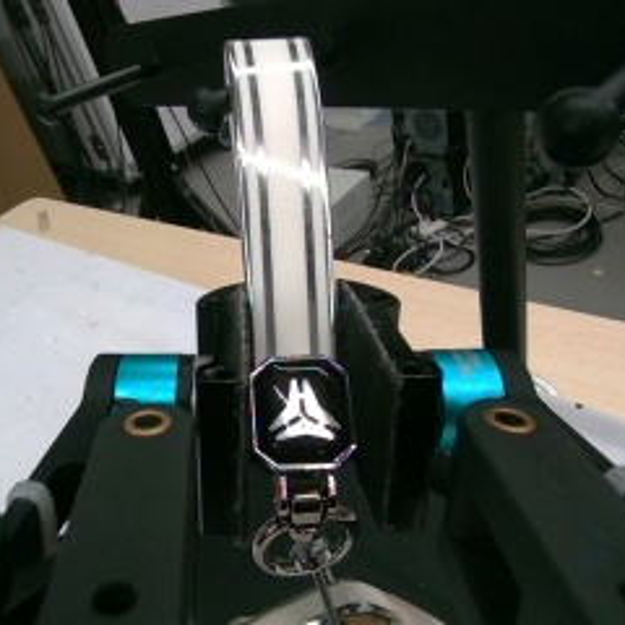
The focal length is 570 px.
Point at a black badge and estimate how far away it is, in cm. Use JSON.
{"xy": [298, 384], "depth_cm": 9.3}
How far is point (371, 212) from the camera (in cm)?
167.1
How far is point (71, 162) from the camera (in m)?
2.081
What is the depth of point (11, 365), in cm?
40.9
